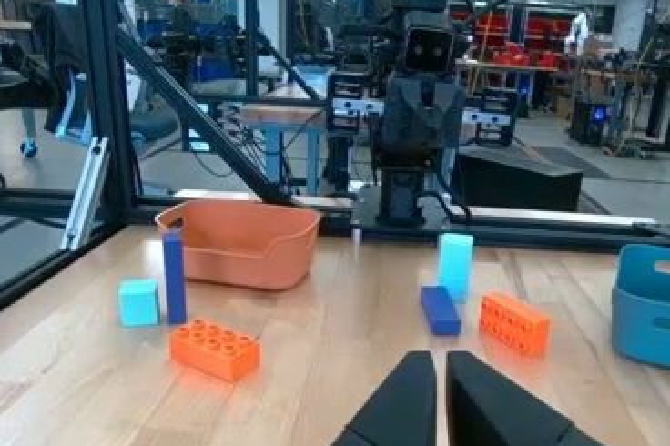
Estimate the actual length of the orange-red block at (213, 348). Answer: 7.0 cm
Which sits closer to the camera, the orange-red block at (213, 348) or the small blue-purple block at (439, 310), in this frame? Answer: the orange-red block
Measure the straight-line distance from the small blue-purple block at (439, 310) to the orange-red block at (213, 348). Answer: 20.3 cm
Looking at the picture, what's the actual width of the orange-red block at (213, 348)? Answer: 3.6 cm
